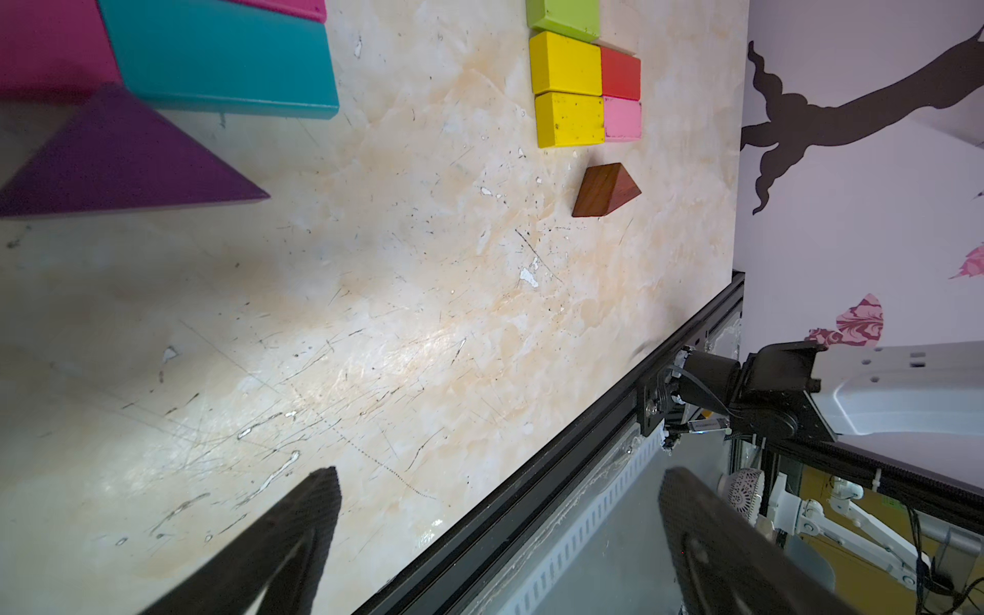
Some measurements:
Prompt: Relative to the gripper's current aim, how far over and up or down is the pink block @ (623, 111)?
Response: To face the pink block @ (623, 111) head-on, the hand should translate 10.2 centimeters right and 8.6 centimeters up.

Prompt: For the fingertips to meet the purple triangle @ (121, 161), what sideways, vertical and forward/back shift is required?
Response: The TCP reaches the purple triangle @ (121, 161) after a tool-frame translation of 9.6 centimeters left, 7.7 centimeters up and 3.1 centimeters forward.

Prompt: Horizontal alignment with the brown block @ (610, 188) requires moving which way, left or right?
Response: Relative to my fingers, the brown block @ (610, 188) is on my right.

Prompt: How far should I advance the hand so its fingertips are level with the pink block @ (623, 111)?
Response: The forward offset of the pink block @ (623, 111) from the gripper's fingertips along the approach axis is 24.3 centimeters.

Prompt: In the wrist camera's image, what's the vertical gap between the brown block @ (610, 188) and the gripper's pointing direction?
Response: The TCP, moving up or down in the tool frame to center on the brown block @ (610, 188), needs to go 3.9 centimeters up.

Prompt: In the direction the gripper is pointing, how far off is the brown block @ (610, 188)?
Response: Depth-wise, along the approach, the brown block @ (610, 188) lies in front of the fingers by 19.5 centimeters.

